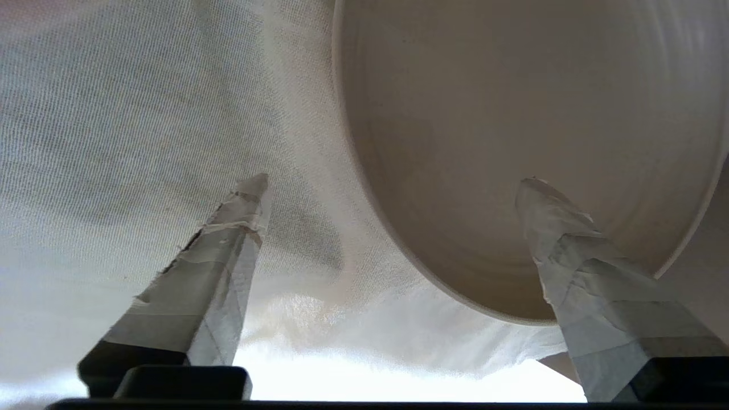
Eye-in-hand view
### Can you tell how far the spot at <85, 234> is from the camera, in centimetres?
15.3cm.

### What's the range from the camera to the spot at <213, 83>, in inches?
5.8in.

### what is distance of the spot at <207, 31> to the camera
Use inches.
5.6in.

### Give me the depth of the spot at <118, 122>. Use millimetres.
140mm.

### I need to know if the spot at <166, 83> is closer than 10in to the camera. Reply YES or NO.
YES.

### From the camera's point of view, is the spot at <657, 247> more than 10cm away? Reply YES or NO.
YES.

